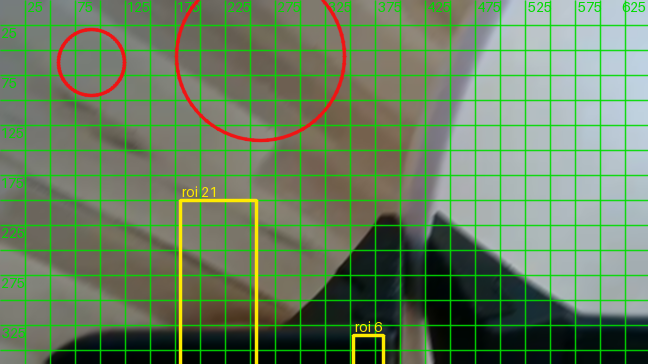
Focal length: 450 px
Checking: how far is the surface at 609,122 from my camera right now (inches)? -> 5.9 in
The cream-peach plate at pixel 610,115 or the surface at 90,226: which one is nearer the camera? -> The cream-peach plate at pixel 610,115
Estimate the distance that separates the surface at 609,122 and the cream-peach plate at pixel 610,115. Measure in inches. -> 0.1 in
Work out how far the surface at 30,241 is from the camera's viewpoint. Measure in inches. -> 10.4 in
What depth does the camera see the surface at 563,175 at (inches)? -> 5.7 in
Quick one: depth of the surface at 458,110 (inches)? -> 3.7 in
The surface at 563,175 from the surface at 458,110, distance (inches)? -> 2.9 in
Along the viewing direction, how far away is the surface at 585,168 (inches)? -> 5.9 in
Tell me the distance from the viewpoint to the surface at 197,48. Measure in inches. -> 9.9 in
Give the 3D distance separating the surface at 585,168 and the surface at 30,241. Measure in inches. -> 11.0 in
